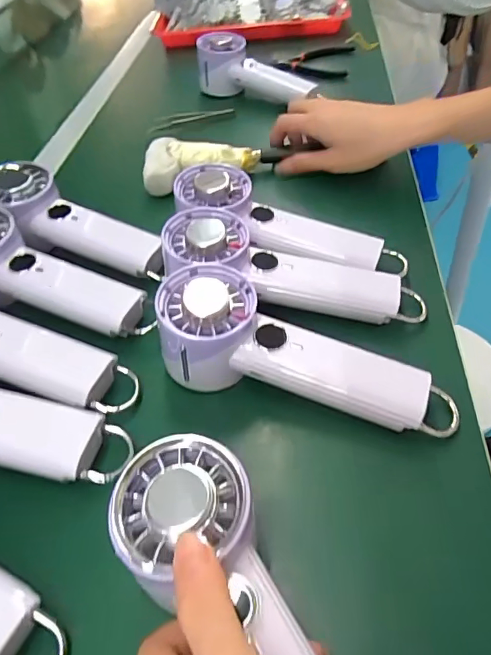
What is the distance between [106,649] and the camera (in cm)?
26.4

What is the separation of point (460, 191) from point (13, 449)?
0.69m

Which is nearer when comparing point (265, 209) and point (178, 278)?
point (178, 278)

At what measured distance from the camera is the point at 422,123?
16.31 inches

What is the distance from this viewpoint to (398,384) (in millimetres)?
291

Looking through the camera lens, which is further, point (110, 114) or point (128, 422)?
point (110, 114)

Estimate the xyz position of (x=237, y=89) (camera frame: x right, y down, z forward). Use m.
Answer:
(-0.011, -0.323, 0.630)

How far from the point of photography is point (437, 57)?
1384 mm

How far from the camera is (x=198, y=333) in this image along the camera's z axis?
296 mm

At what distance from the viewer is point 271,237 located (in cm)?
37.4

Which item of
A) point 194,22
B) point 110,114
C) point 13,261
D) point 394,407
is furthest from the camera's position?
point 194,22

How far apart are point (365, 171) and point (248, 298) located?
230mm

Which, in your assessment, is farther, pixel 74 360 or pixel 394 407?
pixel 74 360

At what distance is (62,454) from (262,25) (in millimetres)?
748

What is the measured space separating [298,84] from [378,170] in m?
0.21

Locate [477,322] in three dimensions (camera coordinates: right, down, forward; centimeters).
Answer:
(63.9, -1.8, 131.2)

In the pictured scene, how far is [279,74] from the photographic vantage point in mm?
592

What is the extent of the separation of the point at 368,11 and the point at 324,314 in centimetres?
123.2

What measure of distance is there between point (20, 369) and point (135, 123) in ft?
1.69

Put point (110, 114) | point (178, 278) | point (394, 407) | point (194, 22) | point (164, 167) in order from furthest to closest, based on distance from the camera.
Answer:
1. point (194, 22)
2. point (110, 114)
3. point (164, 167)
4. point (178, 278)
5. point (394, 407)

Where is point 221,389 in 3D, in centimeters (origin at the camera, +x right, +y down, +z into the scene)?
(-1.6, 4.0, 33.1)

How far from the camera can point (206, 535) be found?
0.717 ft

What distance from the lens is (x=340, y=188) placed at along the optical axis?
483mm
